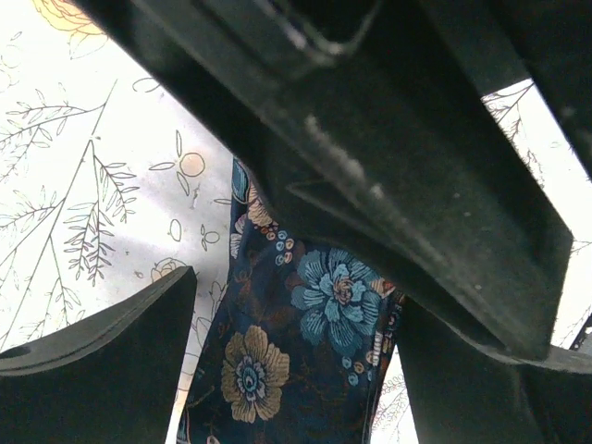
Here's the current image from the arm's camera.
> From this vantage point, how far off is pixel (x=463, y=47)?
Around 43 millimetres.
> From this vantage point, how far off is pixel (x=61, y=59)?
Around 146 millimetres.
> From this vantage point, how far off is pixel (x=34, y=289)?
Around 152 millimetres.
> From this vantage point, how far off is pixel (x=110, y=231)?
Around 151 millimetres.
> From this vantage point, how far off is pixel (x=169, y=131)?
Around 149 millimetres.
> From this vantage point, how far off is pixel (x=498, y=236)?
Around 48 millimetres.
